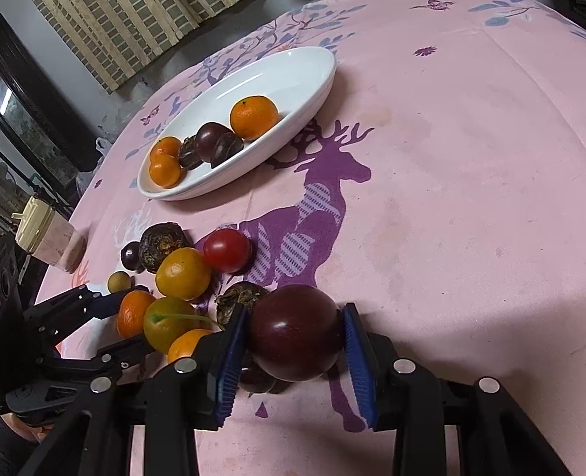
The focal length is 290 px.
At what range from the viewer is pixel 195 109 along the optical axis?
37.9 centimetres

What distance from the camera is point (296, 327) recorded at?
0.102 meters

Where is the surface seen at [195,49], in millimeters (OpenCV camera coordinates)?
(-414, -797, 994)

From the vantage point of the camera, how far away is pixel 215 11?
730mm

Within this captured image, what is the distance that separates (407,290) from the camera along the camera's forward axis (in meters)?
0.134

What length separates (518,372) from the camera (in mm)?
85

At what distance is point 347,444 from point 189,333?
3.90 inches

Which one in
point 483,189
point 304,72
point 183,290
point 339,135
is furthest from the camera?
point 304,72

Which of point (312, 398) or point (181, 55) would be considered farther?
point (181, 55)

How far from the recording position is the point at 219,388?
7.2 cm

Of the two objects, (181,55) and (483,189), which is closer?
(483,189)

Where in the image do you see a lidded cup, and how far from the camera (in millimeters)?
(51, 238), 322 millimeters

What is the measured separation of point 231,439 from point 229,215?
164 mm

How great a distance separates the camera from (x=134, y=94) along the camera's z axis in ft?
3.900

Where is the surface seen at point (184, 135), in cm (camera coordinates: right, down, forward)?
(-15.0, -14.2, 36.8)

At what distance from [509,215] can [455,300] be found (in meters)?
0.056

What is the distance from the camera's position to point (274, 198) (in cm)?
21.6

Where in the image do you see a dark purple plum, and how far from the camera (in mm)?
[294,332], 102 mm

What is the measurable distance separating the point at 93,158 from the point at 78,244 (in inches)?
53.69
